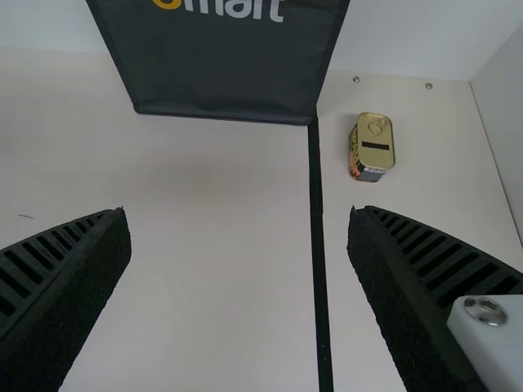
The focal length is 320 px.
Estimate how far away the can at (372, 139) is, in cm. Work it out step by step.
Real size ≈ 10.9 cm
Edges: (372, 113), (372, 181)
Apparent size = 181 - 113 = 68 px
Depth = focal length · real size / apparent size = 320 · 10.9 / 68 = 51.3 cm
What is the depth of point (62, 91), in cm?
53.8
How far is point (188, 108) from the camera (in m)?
0.52
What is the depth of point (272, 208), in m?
0.47
